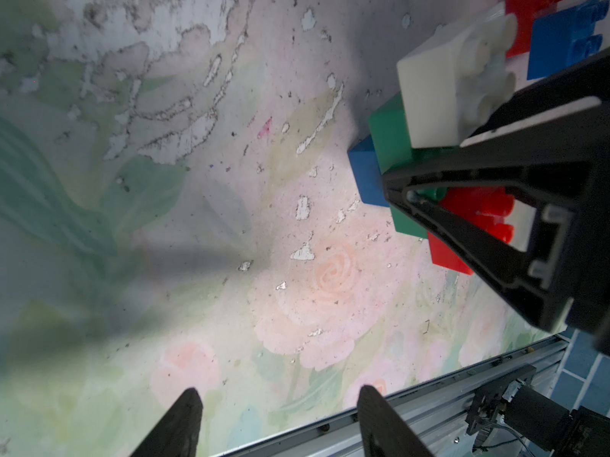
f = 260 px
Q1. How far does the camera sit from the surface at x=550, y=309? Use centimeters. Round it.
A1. About 9 centimeters.

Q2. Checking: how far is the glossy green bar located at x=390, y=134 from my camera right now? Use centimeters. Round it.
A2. About 12 centimeters.

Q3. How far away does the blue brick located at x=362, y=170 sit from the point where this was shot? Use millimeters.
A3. About 146 millimeters.

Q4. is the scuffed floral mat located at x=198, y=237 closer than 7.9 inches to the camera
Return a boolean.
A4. True

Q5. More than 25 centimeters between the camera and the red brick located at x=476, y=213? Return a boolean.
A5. False

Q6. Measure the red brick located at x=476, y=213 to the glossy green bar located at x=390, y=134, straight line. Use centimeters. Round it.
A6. About 5 centimeters.

